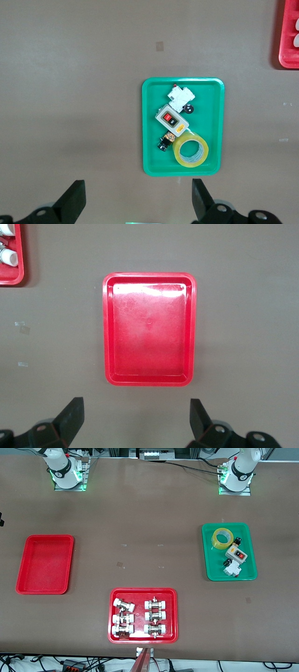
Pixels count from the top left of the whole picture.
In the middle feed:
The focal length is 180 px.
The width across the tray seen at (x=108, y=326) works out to 26.5 centimeters.
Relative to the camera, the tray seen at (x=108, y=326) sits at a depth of 52.5 centimeters.
